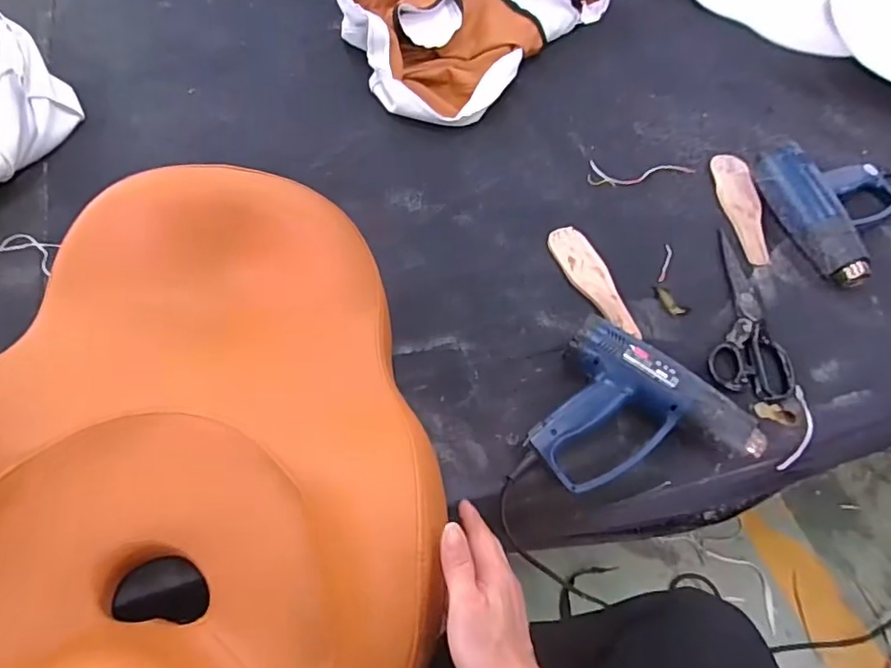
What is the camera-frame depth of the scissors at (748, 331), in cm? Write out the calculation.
Edges: (718, 233), (795, 394)
Real size parallel to the image plane ~ 24.6 cm
Size in the image = sqrt((795 - 718)**2 + (394 - 233)**2) = 178 px
Focal length ~ 550 px
Distance from the camera = focal length * real size / size in the image = 550 * 24.6 / 178 = 76.0 cm
